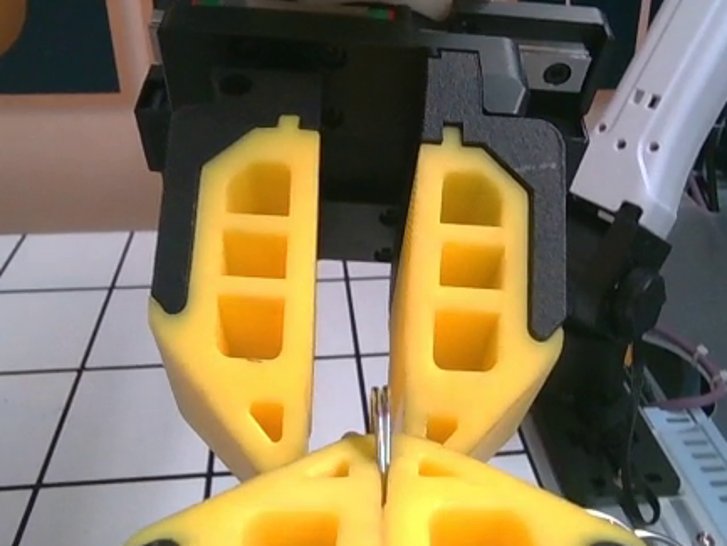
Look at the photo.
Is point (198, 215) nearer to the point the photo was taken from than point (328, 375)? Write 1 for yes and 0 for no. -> 1
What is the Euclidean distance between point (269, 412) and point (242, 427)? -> 0.5 cm
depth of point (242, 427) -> 10.0 cm
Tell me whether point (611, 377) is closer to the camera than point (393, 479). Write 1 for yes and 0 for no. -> 0
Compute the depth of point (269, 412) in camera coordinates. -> 10.3 cm
